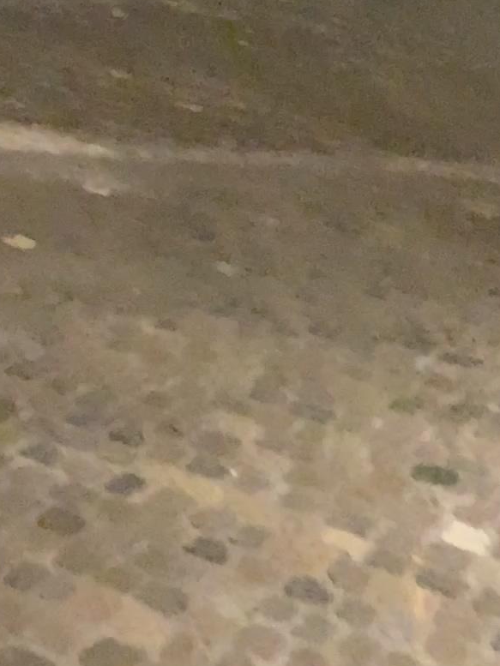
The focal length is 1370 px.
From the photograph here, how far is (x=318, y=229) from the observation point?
454 centimetres

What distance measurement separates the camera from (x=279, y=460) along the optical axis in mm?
2918

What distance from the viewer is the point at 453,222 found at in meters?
4.87

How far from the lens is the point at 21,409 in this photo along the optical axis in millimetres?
2947

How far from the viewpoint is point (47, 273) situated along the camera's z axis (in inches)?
147

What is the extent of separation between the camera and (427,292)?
413 centimetres

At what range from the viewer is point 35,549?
2424 mm

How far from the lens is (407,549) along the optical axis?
2.64 m

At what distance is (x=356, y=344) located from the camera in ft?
11.9
